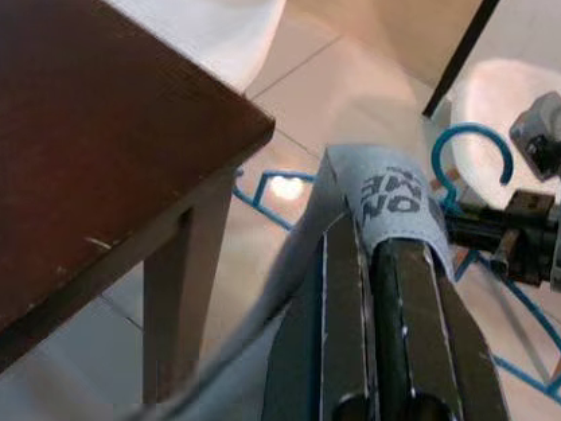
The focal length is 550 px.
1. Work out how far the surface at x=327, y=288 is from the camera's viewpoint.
3.1 inches
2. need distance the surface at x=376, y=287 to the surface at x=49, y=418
35.4 inches
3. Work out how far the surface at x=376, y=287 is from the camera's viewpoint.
3.3 inches
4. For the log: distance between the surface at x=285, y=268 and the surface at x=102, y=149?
7.2 inches
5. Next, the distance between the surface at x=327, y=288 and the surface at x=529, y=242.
12.4 inches
